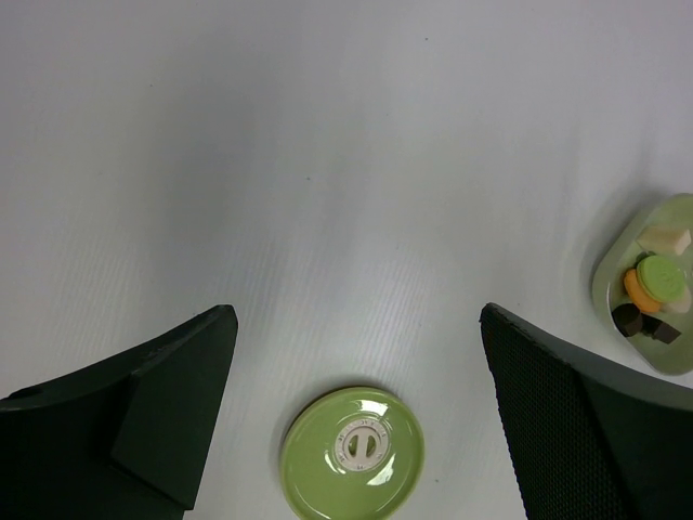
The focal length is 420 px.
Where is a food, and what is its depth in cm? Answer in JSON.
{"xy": [657, 238], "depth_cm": 37.7}
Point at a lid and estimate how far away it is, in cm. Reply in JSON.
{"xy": [352, 452], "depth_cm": 32.6}
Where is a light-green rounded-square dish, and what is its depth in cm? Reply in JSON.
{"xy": [672, 360], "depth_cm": 38.8}
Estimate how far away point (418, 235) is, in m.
0.335
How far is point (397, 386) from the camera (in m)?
0.342
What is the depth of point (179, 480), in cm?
10.4
